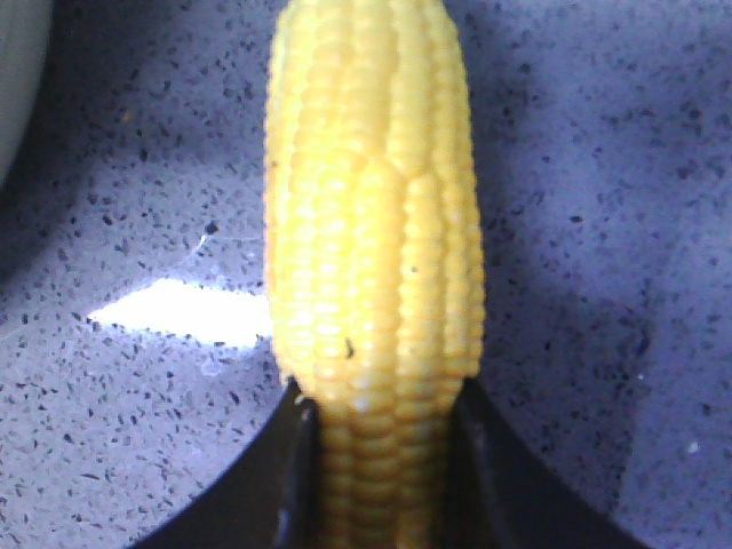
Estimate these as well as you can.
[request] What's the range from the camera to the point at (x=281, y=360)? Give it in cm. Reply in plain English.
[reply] Looks like 10.2 centimeters.
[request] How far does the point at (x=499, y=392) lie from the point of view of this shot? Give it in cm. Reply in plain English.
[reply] 14.0 centimeters, roughly.
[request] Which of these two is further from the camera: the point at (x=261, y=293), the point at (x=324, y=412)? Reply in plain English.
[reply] The point at (x=261, y=293) is further away.
